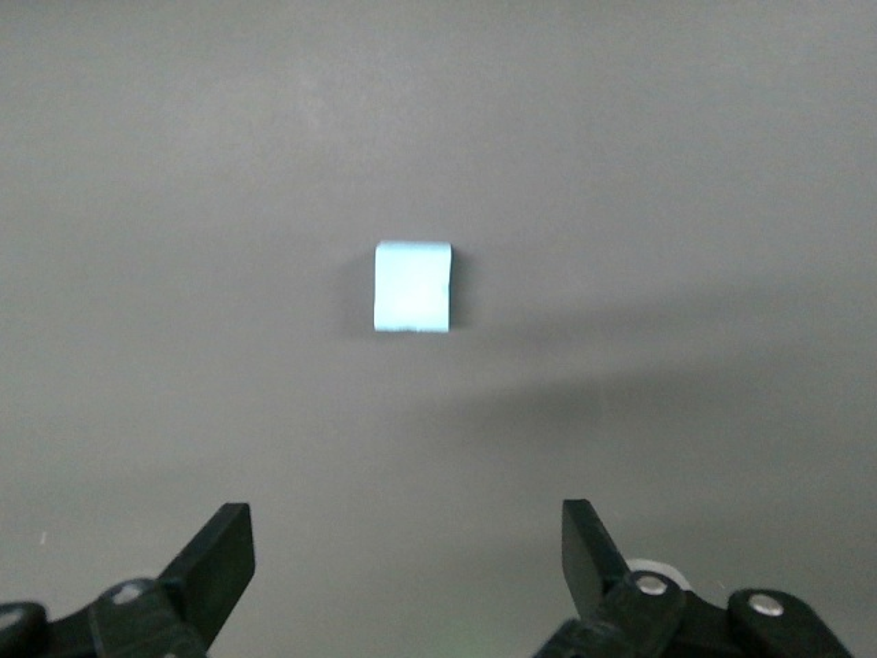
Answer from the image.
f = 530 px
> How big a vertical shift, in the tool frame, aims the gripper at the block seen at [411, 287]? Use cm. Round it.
Up: 8 cm.
